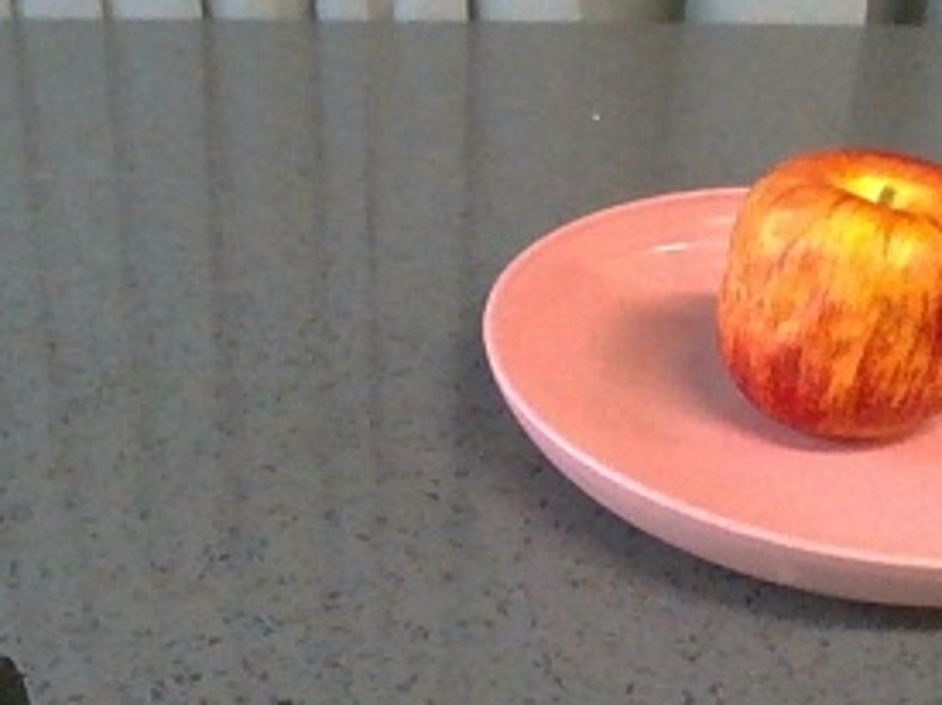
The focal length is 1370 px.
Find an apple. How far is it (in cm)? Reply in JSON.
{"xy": [861, 309], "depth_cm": 30.9}
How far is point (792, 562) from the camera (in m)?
0.273
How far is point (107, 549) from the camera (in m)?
0.311
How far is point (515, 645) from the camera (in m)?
0.282
